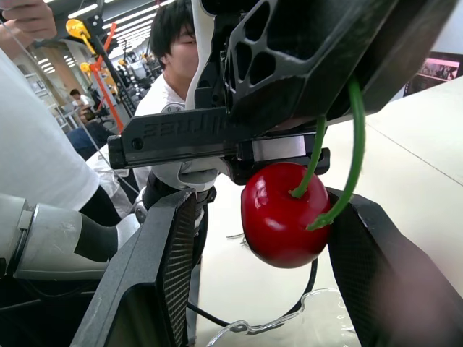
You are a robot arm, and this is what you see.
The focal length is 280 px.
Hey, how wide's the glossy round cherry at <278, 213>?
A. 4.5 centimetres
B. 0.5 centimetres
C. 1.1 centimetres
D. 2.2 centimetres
D. 2.2 centimetres
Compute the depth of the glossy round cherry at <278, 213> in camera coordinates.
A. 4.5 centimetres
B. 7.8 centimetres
B. 7.8 centimetres
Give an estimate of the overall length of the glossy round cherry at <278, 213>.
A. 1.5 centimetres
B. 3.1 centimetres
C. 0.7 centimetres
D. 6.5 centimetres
B. 3.1 centimetres
